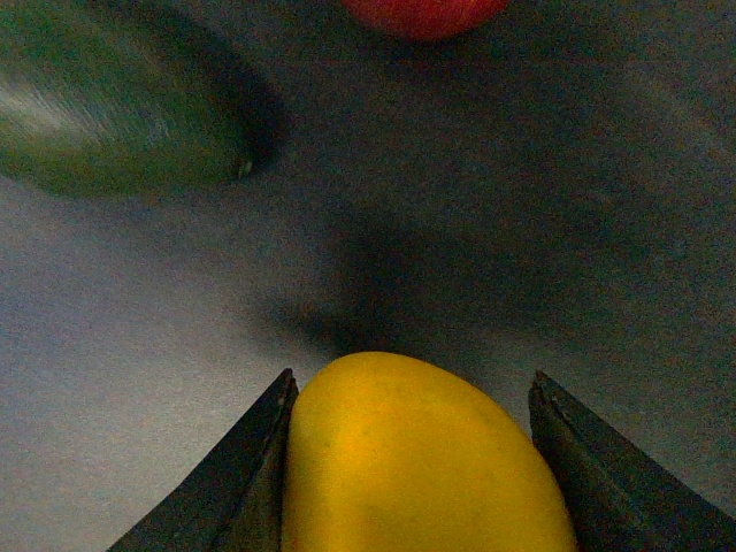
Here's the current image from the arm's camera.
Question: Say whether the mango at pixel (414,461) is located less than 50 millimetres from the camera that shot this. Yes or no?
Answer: No

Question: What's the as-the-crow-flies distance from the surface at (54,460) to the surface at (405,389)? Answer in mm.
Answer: I get 144 millimetres.

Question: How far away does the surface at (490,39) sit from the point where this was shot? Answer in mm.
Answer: Close to 164 millimetres.

